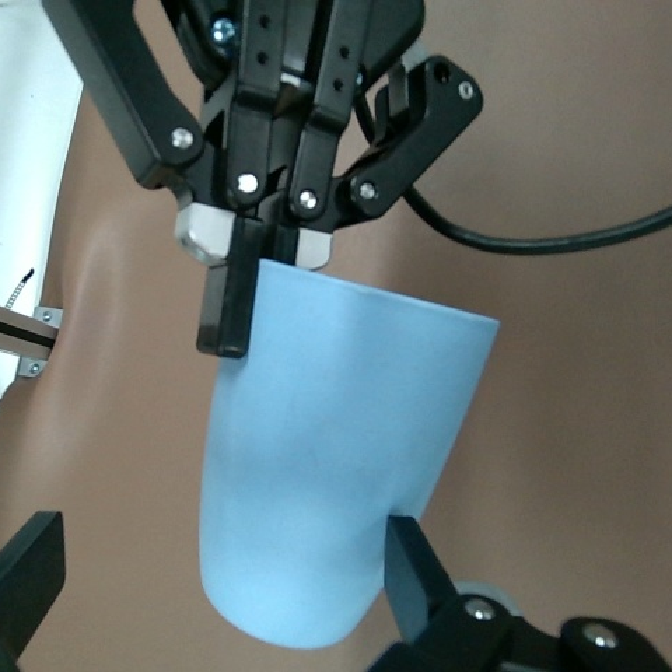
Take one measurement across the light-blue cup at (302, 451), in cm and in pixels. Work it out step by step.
Real span ≈ 6.7 cm
Opposite edges: (210, 417), (428, 498)
Apparent span = √((428 - 210)² + (498 - 417)²) = 233 px
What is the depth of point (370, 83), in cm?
15.6
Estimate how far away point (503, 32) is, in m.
0.530
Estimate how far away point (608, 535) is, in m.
0.427
